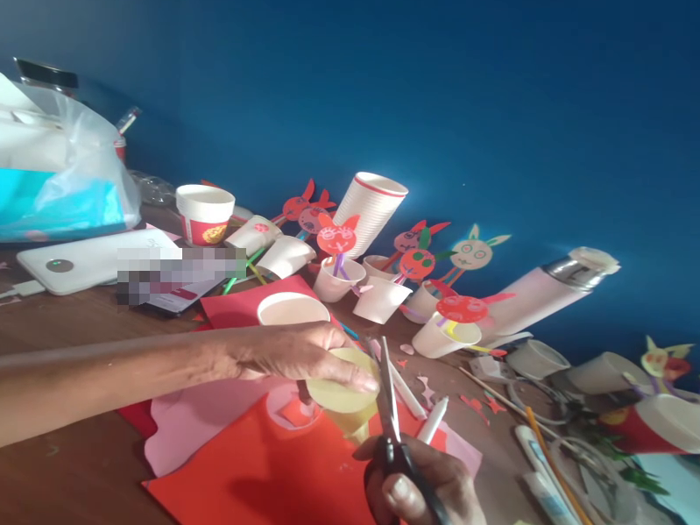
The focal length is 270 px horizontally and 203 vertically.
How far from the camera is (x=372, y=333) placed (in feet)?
1.292

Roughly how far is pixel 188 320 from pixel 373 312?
0.236 meters

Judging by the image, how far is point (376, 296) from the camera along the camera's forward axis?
0.381 m

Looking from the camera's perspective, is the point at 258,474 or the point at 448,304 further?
the point at 448,304

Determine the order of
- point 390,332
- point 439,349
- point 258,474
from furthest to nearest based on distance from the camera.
point 390,332, point 439,349, point 258,474

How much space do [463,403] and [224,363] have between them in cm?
32.3

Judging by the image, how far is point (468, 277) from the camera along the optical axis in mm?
425

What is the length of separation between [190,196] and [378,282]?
30.0 cm

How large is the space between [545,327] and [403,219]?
0.319m

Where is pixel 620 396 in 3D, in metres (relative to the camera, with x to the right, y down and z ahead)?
(0.453, 0.298, 0.466)

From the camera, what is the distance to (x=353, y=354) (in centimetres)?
20.0

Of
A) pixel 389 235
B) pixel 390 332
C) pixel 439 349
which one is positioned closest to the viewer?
pixel 439 349

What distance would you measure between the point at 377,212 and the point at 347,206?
0.042m

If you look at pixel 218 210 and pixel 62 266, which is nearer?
pixel 62 266

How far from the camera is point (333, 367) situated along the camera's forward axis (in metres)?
0.167

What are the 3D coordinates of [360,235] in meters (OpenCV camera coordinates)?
(0.014, -0.050, 0.392)

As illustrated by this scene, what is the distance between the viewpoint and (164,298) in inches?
11.89

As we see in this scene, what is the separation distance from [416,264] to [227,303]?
0.271m

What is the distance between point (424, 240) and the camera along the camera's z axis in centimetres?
41.2

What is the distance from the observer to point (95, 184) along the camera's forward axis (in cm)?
32.3

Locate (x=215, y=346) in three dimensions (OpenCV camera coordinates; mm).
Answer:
(-83, 68, 158)

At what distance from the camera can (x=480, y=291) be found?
0.439 m

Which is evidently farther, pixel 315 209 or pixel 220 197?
pixel 315 209
